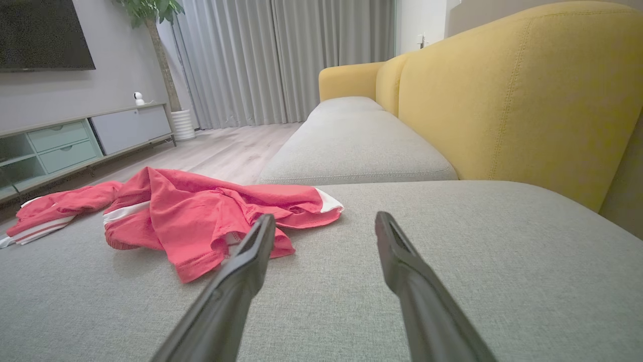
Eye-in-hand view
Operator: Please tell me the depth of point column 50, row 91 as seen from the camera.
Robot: 1863 millimetres.
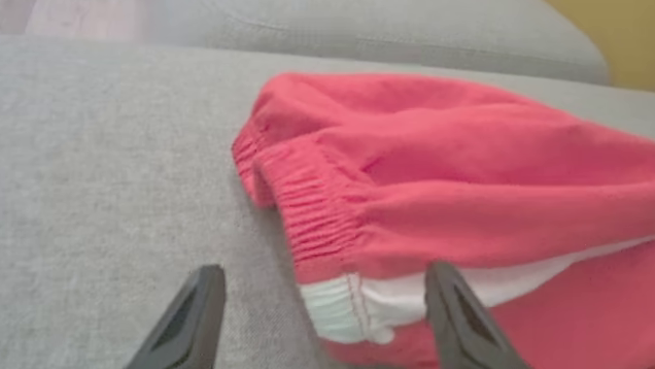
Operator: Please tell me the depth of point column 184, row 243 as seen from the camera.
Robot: 178 millimetres.
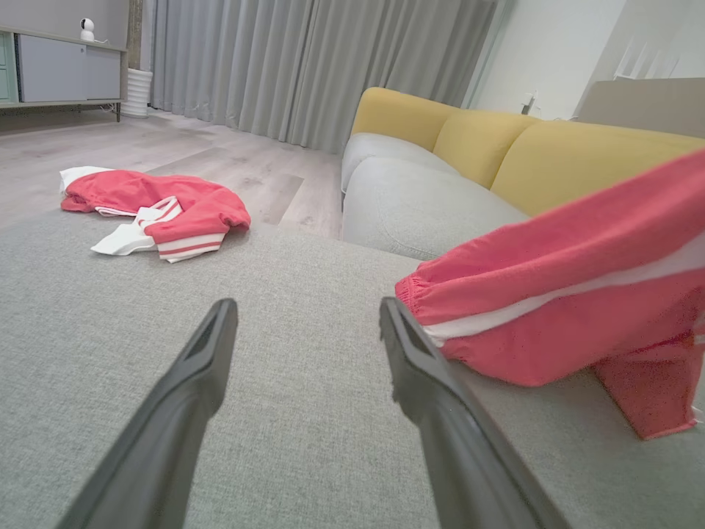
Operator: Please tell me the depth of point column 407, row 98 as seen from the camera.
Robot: 2794 millimetres.
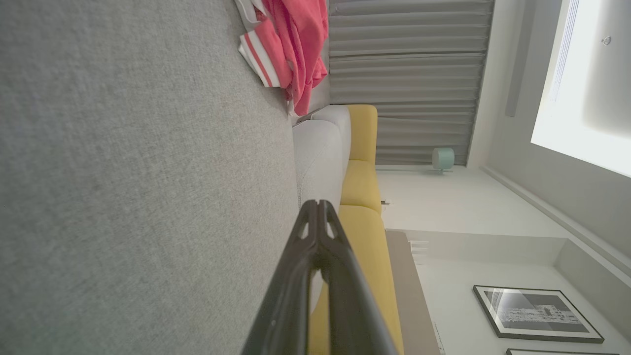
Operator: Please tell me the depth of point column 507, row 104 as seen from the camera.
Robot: 3081 millimetres.
